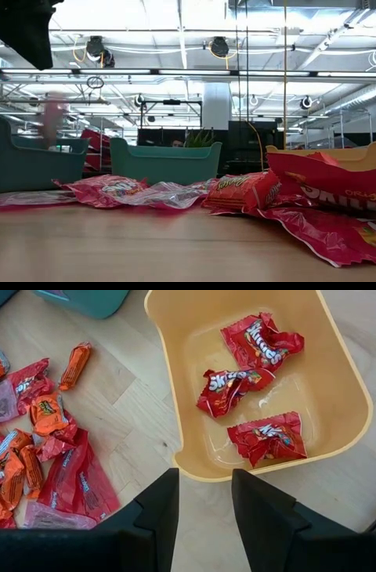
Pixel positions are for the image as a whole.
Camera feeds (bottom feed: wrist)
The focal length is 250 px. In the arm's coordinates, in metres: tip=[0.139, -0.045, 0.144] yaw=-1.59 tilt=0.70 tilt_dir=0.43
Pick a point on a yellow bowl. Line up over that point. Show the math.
Yellow bowl: at (338, 392)
Going straight down, the gripper lands at: (246, 489)
Offset right in the picture ≈ 0.081 m
Offset up in the picture ≈ 0.073 m
Picture right, in the arm's axes = (cos(yaw), sin(yaw)) = (cos(-1.59), sin(-1.59)) = (-0.019, -1.000)
Picture up, in the arm's axes = (-sin(yaw), cos(yaw)) = (1.000, -0.019)
Move = offset right * picture right + offset up * picture up = 0.081 * (-0.019, -1.000) + 0.073 * (1.000, -0.019) = (0.071, -0.082) m
Goal = tip + move = (0.139, -0.045) + (0.071, -0.082) = (0.210, -0.127) m
Length of the move = sqrt(0.071^2 + (-0.082)^2) = 0.108 m
Lined up before moving (within 0.02 m)? 0.108 >= 0.02, so no
